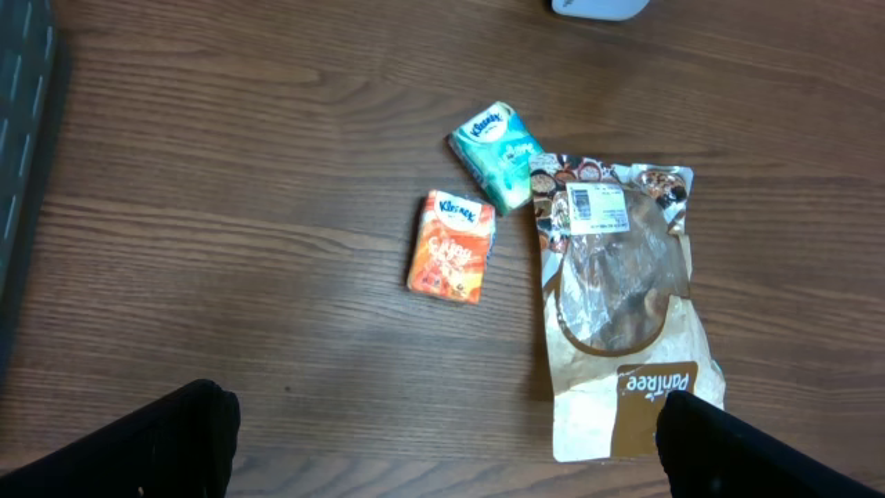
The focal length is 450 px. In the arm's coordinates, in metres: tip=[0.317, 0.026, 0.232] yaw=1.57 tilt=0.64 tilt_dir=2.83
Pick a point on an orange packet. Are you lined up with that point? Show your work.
Orange packet: pixel (457, 230)
Going straight down, the gripper lands at: (369, 345)
Gap right in the picture ~ 0.057 m
Gap up in the picture ~ 0.081 m
Picture right, in the arm's axes = (cos(yaw), sin(yaw)) = (cos(1.57), sin(1.57)) = (0.001, 1.000)
Picture up, in the arm's axes = (-sin(yaw), cos(yaw)) = (-1.000, 0.001)
Move = gap right * picture right + gap up * picture up = 0.057 * (0.001, 1.000) + 0.081 * (-1.000, 0.001) = (-0.081, 0.057) m
Target = tip + move = (0.317, 0.026) + (-0.081, 0.057) = (0.236, 0.083) m
Length of the move = sqrt((-0.081)**2 + 0.057**2) = 0.099 m
Lined up (within 0.02 m)? 0.099 >= 0.02, so no
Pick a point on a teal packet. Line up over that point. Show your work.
Teal packet: pixel (492, 144)
Going straight down, the gripper lands at: (369, 345)
Gap right in the picture ~ 0.086 m
Gap up in the picture ~ 0.149 m
Picture right, in the arm's axes = (cos(yaw), sin(yaw)) = (cos(1.57), sin(1.57)) = (0.001, 1.000)
Picture up, in the arm's axes = (-sin(yaw), cos(yaw)) = (-1.000, 0.001)
Move = gap right * picture right + gap up * picture up = 0.086 * (0.001, 1.000) + 0.149 * (-1.000, 0.001) = (-0.149, 0.086) m
Target = tip + move = (0.317, 0.026) + (-0.149, 0.086) = (0.168, 0.112) m
Length of the move = sqrt((-0.149)**2 + 0.086**2) = 0.172 m
Lined up to begin with (within 0.02 m)? 0.172 >= 0.02, so no
